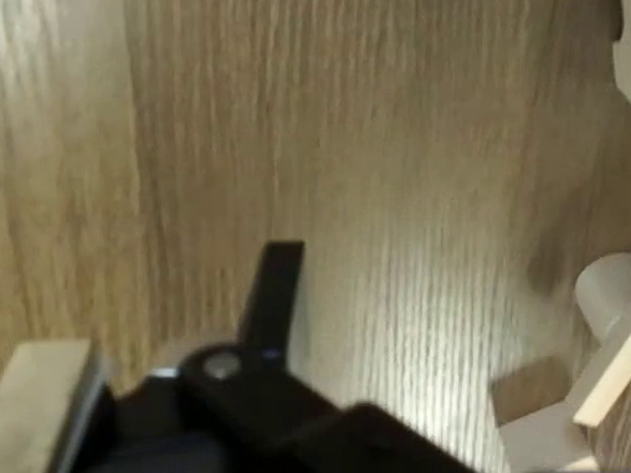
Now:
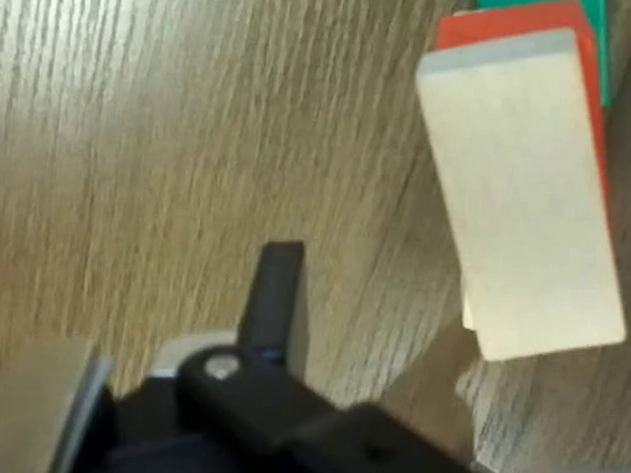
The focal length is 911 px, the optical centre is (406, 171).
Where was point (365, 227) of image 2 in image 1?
[520, 64]
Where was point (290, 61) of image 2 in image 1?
out of view
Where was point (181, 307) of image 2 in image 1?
[366, 187]
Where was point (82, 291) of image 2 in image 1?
[273, 198]
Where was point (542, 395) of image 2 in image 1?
out of view
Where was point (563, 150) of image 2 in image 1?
out of view
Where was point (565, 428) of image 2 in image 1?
out of view
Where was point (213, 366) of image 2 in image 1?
on the gripper
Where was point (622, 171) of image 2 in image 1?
out of view
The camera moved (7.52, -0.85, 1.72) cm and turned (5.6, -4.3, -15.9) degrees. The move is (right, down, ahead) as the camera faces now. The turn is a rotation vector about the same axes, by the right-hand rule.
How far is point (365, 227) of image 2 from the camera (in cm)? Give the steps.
In image 1: (520, 64)
Lens distortion: small
Without the rotation = (520, 64) rotated by (-5.6, 4.3, 15.9) degrees = (602, 197)
Parallax in x = 602 - 365 = 237 px
Pixels from centre = 602 - 406 = 196 px
Depth = (focal length * move right - pixels from centre * move ahead) / parallax = (911 * 7.52 - 196 * 1.72) / 237 = (6850.72 - 337.12) / 237 = 6513.6 / 237 = 27.5 cm
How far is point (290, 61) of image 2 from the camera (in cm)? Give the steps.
In image 1: out of view, so can't triangulate
Estimated depth ~ 25.5 cm
